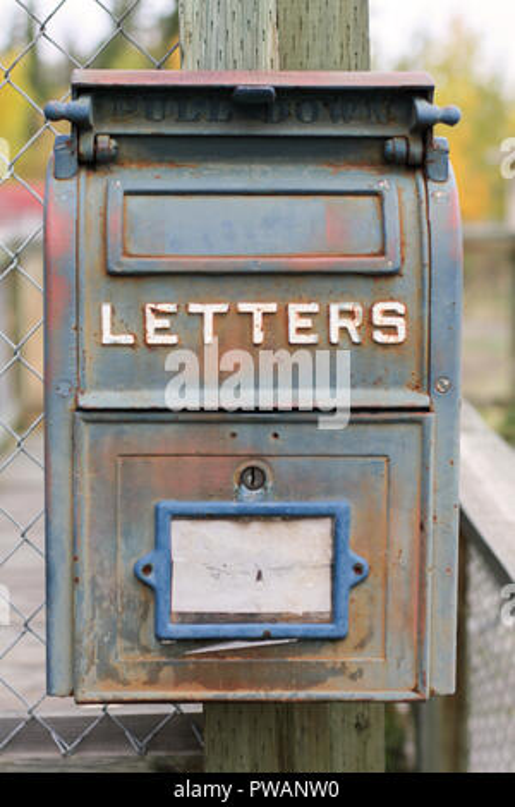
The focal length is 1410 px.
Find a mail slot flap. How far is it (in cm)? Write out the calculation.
Position in the image: (237, 279)
Edge pixels: (79, 272), (426, 265)
Size in the image = sqrt((426 - 79)**2 + (272 - 265)**2) = 347 px
Actual size ~ 27.0 cm
Distance = focal length * actual size / size in the image = 1410 * 27.0 / 347 = 109.7 cm
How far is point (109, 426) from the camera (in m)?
1.093
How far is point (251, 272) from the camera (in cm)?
108.7
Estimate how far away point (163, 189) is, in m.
1.102
